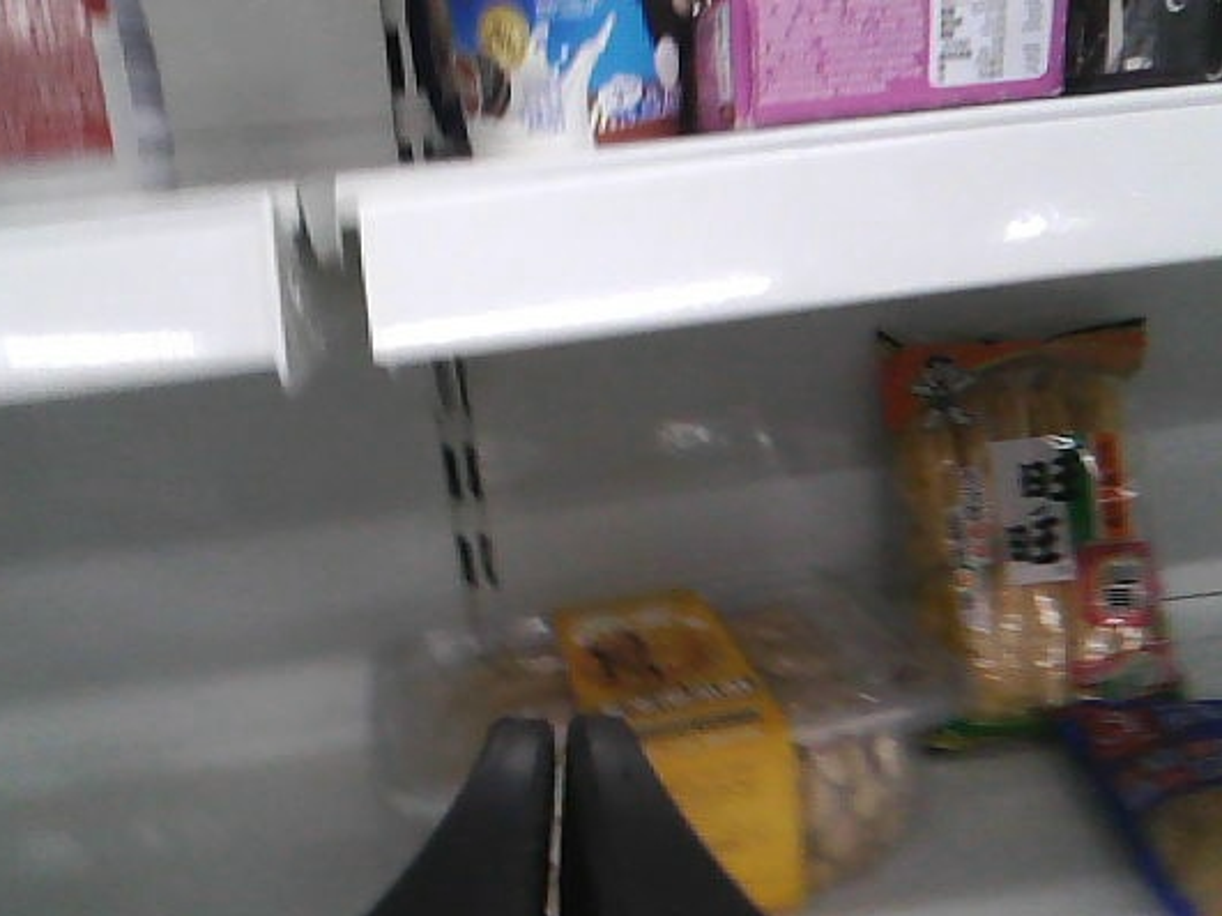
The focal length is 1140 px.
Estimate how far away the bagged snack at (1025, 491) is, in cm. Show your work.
True size ≈ 18.0 cm
Edge pixels: (1011, 341), (1046, 710)
Size in the image = √((1046 - 1011)² + (710 - 341)²) = 371 px
Depth = focal length × true size / size in the image = 1140 × 18.0 / 371 = 55.3 cm
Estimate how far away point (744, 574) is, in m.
0.626
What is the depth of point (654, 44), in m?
0.327
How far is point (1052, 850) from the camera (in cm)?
47.5
